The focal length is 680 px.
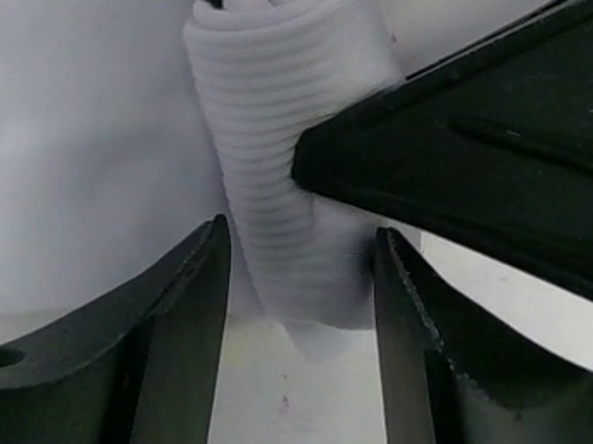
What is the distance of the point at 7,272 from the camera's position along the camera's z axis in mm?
153

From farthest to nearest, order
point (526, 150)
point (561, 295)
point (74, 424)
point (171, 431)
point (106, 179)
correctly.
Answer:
1. point (561, 295)
2. point (106, 179)
3. point (526, 150)
4. point (171, 431)
5. point (74, 424)

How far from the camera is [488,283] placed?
0.760 feet

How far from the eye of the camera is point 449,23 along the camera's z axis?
0.20 metres

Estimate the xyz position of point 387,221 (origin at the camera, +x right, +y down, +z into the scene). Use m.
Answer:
(0.021, 0.000, 0.157)

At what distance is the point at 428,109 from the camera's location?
135mm

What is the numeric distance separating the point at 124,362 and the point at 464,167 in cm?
8.4

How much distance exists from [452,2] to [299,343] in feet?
0.36

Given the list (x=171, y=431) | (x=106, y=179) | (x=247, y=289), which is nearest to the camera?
(x=171, y=431)

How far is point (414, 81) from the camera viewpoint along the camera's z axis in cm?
13.5

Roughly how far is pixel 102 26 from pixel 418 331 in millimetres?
102

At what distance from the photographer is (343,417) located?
0.697 feet

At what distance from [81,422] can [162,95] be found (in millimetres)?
108

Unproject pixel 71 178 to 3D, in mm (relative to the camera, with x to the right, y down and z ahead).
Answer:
(-51, -10, 154)

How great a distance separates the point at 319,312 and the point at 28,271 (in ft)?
0.22

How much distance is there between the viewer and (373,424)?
8.65 inches

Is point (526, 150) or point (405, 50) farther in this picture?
point (405, 50)

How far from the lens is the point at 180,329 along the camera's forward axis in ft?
0.33

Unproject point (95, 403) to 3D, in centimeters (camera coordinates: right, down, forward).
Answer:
(-1.9, 1.7, 6.8)

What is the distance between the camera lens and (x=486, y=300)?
0.23 metres

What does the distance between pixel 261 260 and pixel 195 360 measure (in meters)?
0.05

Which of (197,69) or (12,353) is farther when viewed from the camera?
(197,69)
